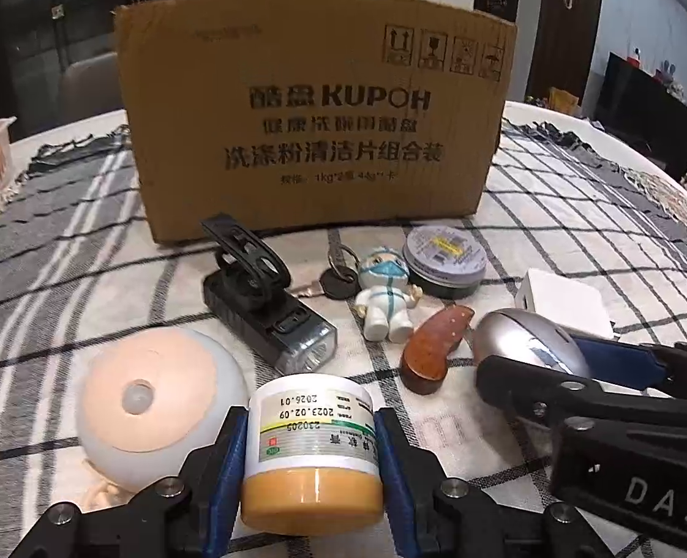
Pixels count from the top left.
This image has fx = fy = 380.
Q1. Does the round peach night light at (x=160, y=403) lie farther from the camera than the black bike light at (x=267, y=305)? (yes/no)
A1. no

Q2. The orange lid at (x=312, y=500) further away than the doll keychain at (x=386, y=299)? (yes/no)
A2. no

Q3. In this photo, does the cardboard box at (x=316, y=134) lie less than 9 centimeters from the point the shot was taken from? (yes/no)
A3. no

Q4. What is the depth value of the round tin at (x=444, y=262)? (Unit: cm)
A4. 20.1 centimeters

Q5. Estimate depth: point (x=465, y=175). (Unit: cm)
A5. 24.5 centimeters

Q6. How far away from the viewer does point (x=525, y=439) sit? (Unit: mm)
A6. 143 millimeters

